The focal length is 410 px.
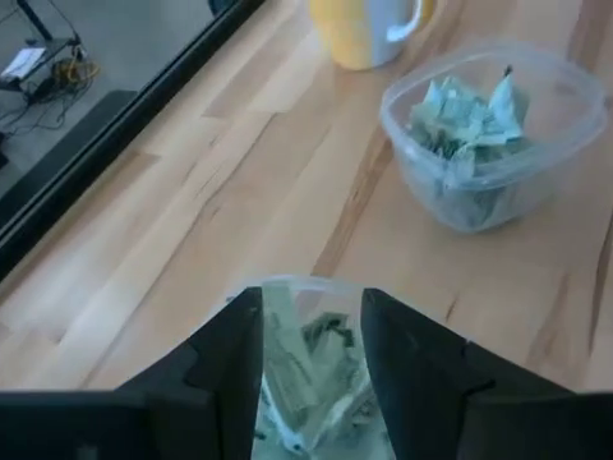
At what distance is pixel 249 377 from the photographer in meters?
0.082

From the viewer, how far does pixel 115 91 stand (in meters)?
2.339

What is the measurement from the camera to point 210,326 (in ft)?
0.264

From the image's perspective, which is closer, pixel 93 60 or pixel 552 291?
pixel 552 291

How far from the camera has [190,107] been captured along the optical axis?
37.7 centimetres

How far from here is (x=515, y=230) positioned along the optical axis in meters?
0.220

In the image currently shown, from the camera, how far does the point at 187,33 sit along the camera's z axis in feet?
8.330

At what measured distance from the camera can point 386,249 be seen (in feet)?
0.761

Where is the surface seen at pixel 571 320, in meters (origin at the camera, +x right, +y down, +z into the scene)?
(0.114, 0.039, 0.187)

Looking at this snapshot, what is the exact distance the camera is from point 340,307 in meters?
0.214

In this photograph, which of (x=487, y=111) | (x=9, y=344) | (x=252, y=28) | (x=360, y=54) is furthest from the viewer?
(x=252, y=28)

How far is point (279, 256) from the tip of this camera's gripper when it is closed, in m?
0.138

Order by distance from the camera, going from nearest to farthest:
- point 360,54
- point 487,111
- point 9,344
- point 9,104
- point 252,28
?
point 487,111
point 9,344
point 360,54
point 252,28
point 9,104

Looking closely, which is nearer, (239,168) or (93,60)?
(239,168)

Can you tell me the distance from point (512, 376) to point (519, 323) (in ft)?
0.466

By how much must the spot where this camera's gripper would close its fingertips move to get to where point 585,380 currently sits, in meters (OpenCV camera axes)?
(0.109, 0.040, 0.061)

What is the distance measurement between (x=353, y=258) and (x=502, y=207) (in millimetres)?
79

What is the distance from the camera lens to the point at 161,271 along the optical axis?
26.3 centimetres

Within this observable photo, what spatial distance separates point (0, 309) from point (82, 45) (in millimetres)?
3249

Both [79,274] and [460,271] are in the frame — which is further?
[79,274]

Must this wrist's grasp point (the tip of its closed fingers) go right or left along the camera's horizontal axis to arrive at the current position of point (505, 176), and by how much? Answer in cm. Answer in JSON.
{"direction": "right", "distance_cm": 8.1}

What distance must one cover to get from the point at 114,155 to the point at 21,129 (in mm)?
2600

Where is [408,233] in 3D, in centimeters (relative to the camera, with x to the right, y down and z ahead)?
(5.6, 0.2, 23.5)

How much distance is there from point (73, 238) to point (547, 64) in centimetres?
36.2

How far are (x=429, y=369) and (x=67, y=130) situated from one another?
2.597 m

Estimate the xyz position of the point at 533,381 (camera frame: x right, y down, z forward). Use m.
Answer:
(0.033, 0.022, 0.063)

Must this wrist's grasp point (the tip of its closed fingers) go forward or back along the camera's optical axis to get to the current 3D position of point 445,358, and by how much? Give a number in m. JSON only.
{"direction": "back", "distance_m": 0.040}
